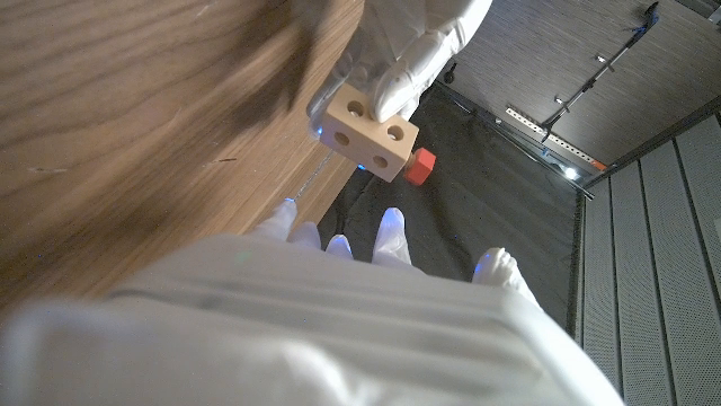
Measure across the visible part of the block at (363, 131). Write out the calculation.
Actual size ≈ 6.0 cm
Edges: (327, 108), (406, 158)
Size in pixels = sqrt((406 - 327)^2 + (158 - 108)^2) = 93 px
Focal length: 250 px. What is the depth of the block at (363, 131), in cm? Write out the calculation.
Depth = focal length * actual size / size in pixels = 250 * 6.0 / 93 = 16.1 cm
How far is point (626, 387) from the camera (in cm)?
116.7
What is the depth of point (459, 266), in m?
0.758
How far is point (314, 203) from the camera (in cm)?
56.8
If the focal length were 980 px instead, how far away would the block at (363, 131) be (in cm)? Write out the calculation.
Depth = focal length * actual size / size in pixels = 980 * 6.0 / 93 = 63.2 cm
